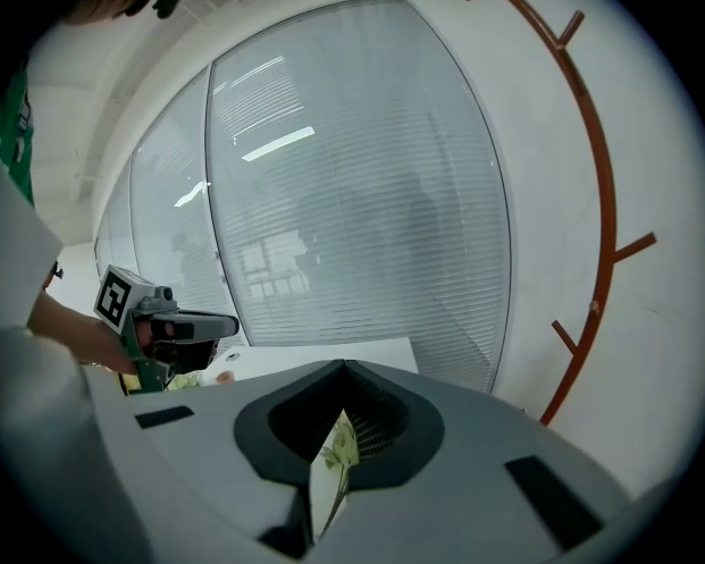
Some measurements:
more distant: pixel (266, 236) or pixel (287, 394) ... pixel (266, 236)
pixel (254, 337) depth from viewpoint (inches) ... 27.3
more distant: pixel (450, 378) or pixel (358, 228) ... pixel (450, 378)
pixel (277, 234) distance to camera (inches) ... 22.1
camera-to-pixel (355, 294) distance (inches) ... 22.5
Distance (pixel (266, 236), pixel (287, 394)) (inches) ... 24.4
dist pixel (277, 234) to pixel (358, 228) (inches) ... 11.2
